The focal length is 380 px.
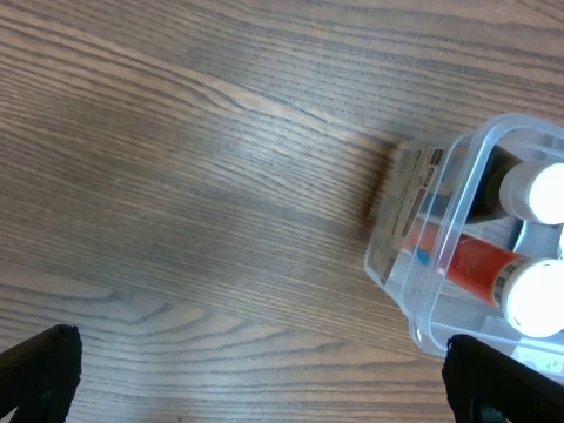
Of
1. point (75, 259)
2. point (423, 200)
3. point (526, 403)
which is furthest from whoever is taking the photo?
point (75, 259)

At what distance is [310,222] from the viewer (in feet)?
0.932

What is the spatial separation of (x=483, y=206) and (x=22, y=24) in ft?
0.959

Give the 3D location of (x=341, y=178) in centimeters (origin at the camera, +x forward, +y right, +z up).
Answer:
(28.3, 4.3, 2.4)

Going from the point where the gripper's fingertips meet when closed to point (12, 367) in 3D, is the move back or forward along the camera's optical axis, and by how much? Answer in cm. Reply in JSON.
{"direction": "back", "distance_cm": 2.7}

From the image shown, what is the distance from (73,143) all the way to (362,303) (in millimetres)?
240

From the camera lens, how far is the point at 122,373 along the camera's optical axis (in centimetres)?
27.5

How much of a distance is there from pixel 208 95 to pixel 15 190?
0.462 ft

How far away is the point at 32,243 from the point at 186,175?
113 millimetres

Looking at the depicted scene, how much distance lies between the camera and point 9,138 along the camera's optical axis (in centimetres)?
23.3

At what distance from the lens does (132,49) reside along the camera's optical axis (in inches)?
9.41

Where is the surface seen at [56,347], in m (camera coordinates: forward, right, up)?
(0.082, -0.050, -0.030)

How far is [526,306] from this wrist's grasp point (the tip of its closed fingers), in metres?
0.127

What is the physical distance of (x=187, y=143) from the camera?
0.256 meters

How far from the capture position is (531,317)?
0.163 m

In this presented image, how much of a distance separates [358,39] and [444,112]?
0.085 m

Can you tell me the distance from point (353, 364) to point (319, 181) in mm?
153

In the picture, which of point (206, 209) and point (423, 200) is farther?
point (206, 209)

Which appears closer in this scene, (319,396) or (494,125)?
(494,125)

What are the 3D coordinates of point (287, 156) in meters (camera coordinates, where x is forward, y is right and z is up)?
(0.272, 0.003, 0.039)

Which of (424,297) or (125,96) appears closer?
(424,297)

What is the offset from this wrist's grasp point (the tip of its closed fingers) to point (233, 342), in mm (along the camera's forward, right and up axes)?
(193, -31, -66)

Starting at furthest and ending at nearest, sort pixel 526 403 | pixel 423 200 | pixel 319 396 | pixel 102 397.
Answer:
pixel 319 396
pixel 102 397
pixel 423 200
pixel 526 403

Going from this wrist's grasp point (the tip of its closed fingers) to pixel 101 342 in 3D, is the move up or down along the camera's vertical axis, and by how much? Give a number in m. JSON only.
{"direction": "down", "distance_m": 0.061}

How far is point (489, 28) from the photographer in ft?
0.940

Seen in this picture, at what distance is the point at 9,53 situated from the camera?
0.225 metres

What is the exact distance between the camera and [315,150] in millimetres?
275
